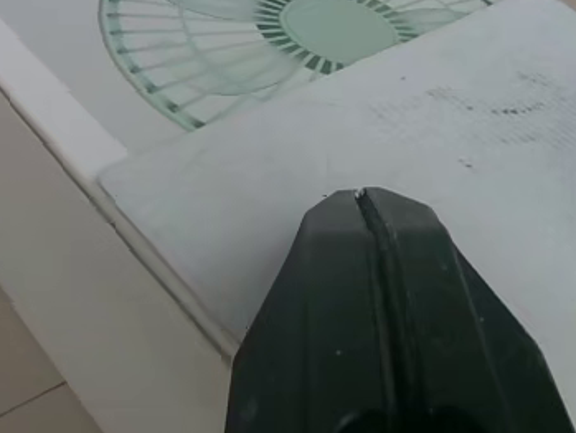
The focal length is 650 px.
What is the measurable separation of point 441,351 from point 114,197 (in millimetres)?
65

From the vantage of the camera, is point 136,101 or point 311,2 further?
point 311,2

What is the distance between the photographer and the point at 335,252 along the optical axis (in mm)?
75

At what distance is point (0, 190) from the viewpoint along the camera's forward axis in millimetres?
152

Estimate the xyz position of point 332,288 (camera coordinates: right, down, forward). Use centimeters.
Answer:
(0.5, 0.7, 6.9)

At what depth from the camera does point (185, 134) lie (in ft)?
0.398

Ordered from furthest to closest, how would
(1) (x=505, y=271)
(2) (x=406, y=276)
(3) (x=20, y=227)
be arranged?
1. (3) (x=20, y=227)
2. (1) (x=505, y=271)
3. (2) (x=406, y=276)

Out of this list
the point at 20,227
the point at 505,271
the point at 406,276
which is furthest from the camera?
the point at 20,227

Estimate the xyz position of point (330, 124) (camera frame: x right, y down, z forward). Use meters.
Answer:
(0.008, -0.018, 0.125)

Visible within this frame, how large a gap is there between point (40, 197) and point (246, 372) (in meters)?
0.082

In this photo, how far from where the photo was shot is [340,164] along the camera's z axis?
0.394 feet

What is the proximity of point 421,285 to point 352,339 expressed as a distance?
1.1 centimetres

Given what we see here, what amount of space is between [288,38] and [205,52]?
21 millimetres

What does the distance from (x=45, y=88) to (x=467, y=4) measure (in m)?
0.117

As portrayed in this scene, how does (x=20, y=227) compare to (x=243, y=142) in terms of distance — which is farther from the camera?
(x=20, y=227)

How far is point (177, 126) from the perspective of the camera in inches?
4.81

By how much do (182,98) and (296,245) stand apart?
2.26 inches

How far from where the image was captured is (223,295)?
0.097m

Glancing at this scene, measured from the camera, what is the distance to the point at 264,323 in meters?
0.072

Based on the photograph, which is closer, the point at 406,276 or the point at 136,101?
the point at 406,276

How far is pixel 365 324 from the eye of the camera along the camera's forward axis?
2.56 inches

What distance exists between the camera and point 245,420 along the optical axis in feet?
0.201

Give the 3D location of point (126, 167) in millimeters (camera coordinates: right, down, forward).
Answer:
(-28, -9, 113)
